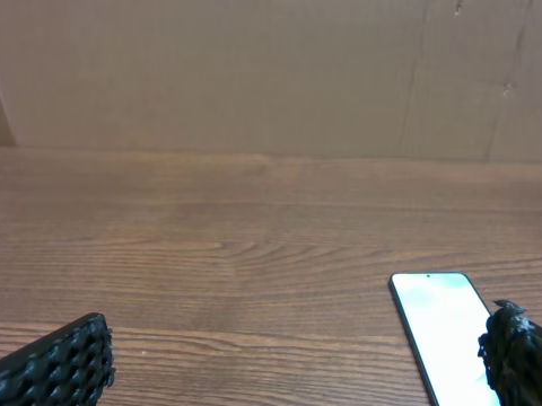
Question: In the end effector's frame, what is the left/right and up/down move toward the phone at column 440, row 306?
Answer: right 0.134 meters, down 0.148 meters

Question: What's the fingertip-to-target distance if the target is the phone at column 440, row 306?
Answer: 0.267 meters

